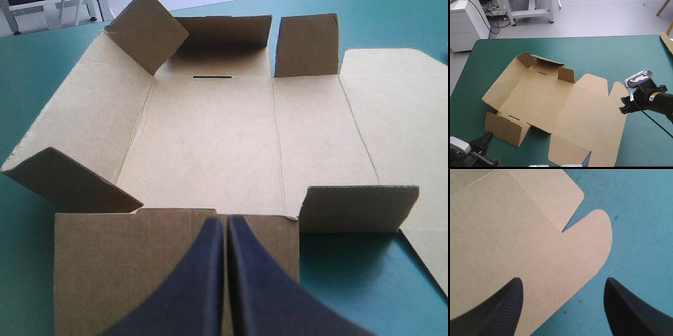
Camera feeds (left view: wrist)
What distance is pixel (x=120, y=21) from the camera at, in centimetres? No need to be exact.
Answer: 42 cm.
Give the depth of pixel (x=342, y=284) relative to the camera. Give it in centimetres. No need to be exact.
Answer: 29 cm.
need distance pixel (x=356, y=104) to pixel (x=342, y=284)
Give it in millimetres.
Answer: 263 mm.
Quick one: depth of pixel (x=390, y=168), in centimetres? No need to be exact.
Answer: 38 cm.
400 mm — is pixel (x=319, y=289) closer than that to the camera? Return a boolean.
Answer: True
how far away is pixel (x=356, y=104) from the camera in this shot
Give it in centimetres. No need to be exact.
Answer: 47 cm.
